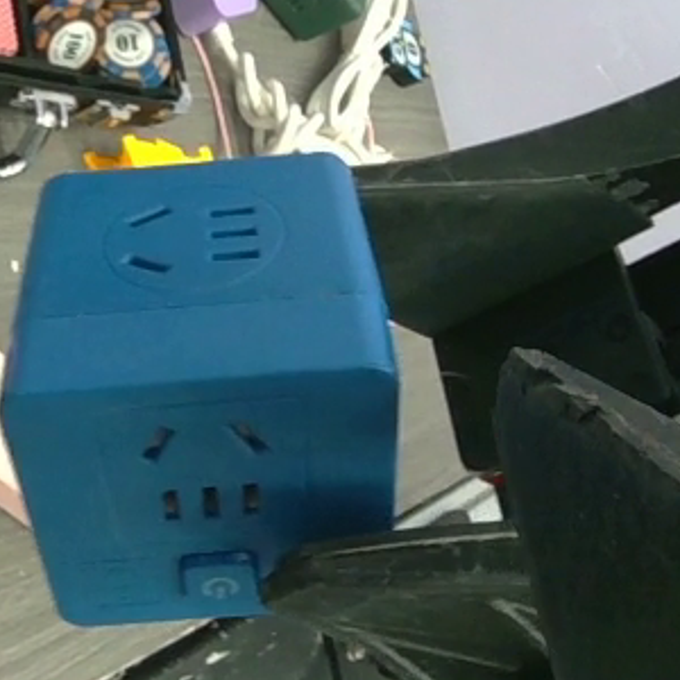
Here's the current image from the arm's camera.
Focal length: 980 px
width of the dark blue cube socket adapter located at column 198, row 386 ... 5.8 centimeters
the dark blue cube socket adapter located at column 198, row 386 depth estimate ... 14.2 centimeters
